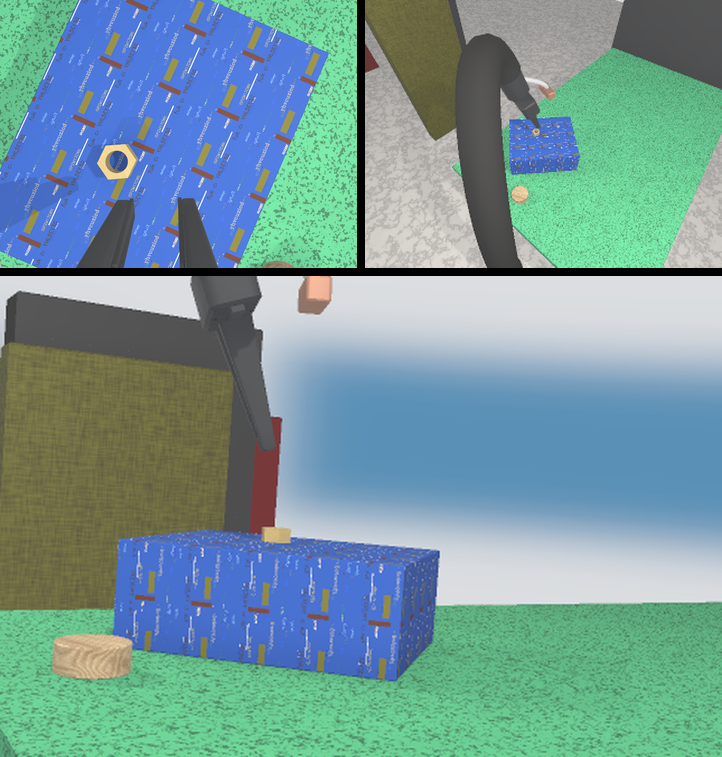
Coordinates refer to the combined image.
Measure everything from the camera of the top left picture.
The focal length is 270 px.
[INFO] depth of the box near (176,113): 22 centimeters
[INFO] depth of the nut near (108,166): 21 centimeters
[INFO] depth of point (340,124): 32 centimeters
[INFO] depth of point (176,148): 22 centimeters
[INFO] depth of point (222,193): 22 centimeters
